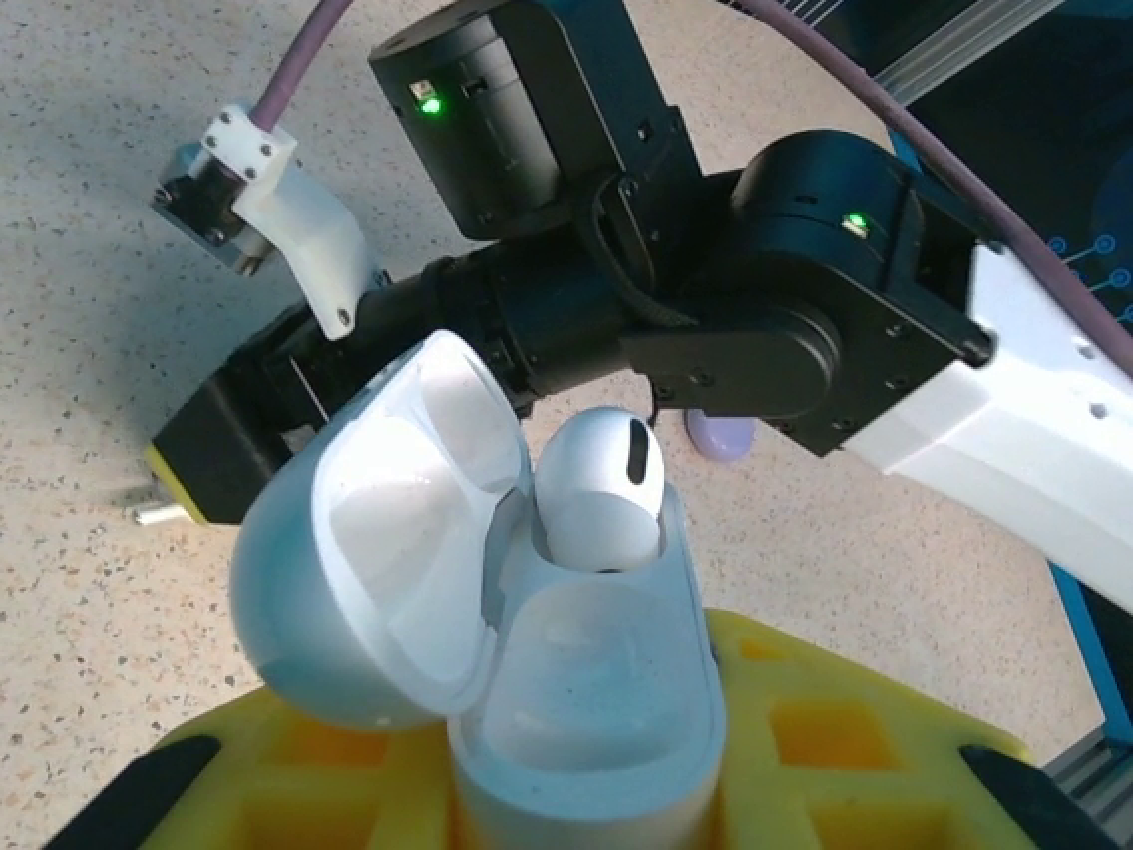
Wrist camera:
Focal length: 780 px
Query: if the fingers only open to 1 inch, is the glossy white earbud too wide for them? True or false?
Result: false
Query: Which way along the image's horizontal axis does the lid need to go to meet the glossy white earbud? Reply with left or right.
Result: right
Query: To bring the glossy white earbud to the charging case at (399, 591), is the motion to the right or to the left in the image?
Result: left
